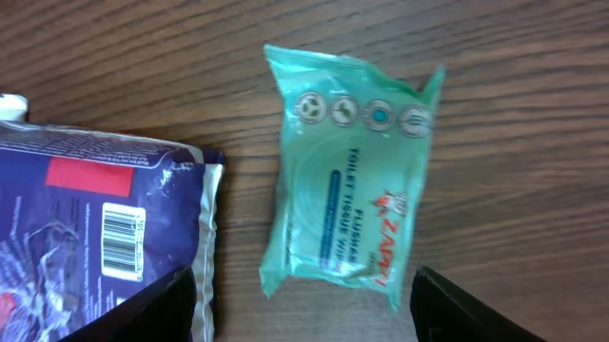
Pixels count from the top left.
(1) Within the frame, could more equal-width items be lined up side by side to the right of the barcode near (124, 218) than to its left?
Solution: yes
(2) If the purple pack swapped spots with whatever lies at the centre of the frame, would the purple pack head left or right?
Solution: right
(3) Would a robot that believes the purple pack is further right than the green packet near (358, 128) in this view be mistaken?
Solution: yes
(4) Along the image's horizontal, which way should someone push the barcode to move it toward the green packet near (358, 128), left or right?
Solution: right
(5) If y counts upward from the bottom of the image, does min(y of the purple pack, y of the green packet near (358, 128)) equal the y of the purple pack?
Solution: yes
